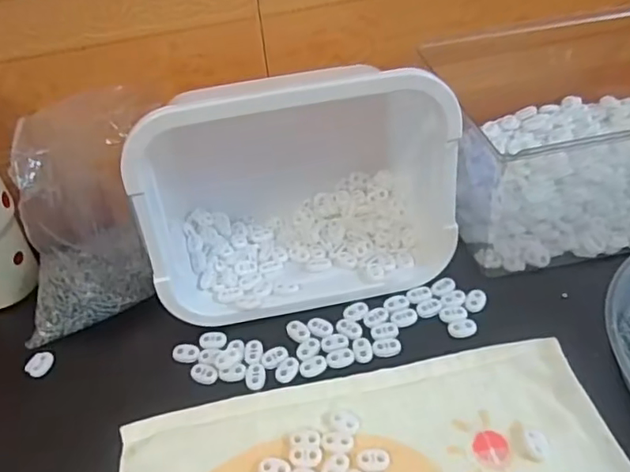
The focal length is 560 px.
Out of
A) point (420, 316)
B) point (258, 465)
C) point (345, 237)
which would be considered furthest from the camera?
point (345, 237)

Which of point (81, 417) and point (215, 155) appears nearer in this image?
point (215, 155)

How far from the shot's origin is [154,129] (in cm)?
40.6

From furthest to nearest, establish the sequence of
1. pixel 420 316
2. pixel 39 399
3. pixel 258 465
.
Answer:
pixel 39 399 → pixel 420 316 → pixel 258 465

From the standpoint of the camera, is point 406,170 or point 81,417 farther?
point 81,417

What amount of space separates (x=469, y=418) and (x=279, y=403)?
0.138 metres

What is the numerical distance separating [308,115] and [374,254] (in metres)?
0.155

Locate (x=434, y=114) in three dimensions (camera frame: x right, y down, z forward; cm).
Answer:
(9.1, -9.3, 43.2)

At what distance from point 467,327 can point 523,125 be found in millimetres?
247

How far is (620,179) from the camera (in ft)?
1.766

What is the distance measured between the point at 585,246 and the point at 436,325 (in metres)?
0.161

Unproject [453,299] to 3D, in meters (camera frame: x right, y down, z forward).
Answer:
(0.118, 0.054, 0.484)

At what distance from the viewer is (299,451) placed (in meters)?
0.389

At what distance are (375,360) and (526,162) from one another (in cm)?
26.3

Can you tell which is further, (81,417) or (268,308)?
(81,417)

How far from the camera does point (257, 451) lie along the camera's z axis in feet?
1.292

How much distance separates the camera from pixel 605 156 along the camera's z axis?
1.809 ft

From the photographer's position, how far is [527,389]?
0.416 metres

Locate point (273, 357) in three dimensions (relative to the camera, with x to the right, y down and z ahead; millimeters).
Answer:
(-34, 98, 453)

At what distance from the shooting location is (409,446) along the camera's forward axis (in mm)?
390

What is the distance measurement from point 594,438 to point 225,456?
25.2cm

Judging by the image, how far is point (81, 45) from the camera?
1.652 ft

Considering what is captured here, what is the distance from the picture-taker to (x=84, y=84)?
1.731ft
